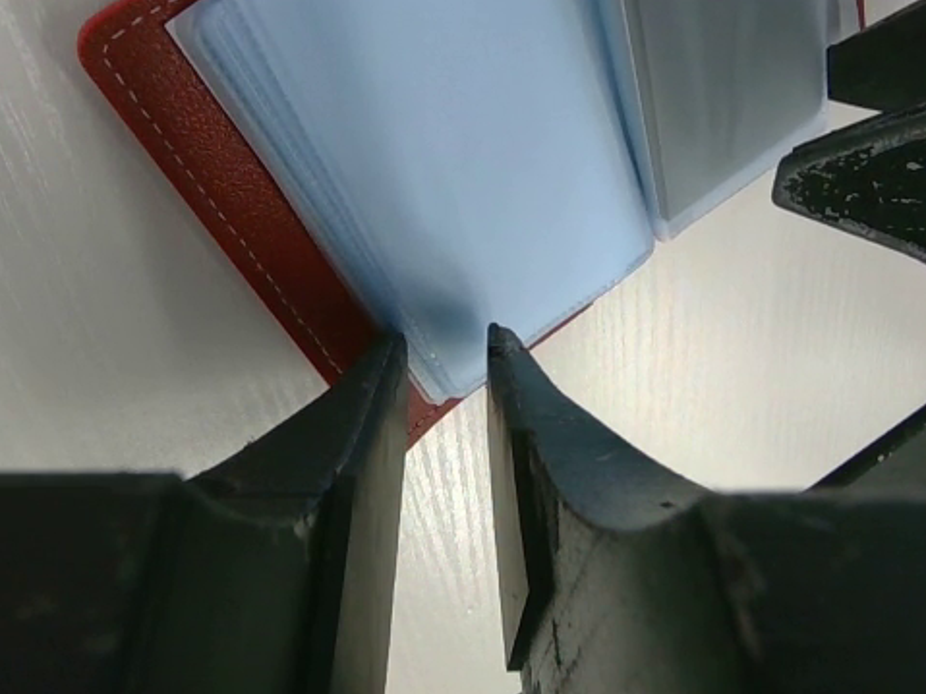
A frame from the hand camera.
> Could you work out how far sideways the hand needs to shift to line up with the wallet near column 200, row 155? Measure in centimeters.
3.8 cm to the left, more or less.
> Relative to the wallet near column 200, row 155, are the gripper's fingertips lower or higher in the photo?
The gripper's fingertips are lower in the photo.
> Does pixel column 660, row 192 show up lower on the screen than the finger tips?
No.
